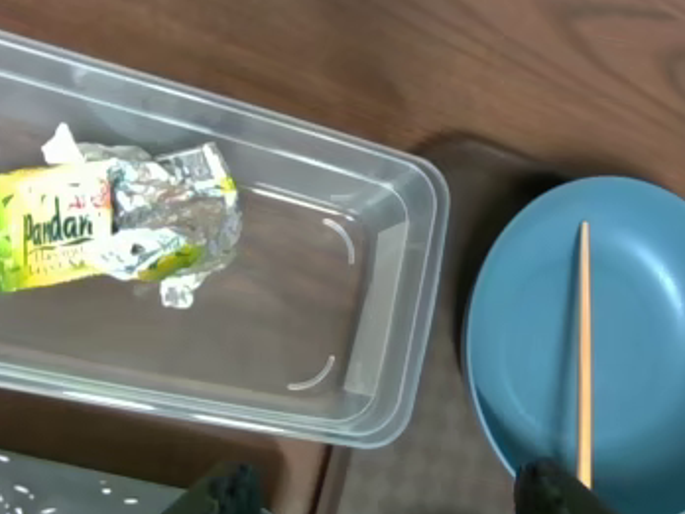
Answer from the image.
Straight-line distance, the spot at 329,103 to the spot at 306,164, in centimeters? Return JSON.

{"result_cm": 8.5}

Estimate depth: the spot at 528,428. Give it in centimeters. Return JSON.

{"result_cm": 38.4}

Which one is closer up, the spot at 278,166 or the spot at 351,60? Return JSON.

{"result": "spot at 278,166"}

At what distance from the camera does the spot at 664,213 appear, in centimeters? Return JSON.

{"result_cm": 39.2}

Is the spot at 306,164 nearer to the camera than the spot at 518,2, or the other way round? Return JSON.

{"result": "spot at 306,164"}

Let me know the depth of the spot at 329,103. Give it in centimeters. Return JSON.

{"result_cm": 39.2}

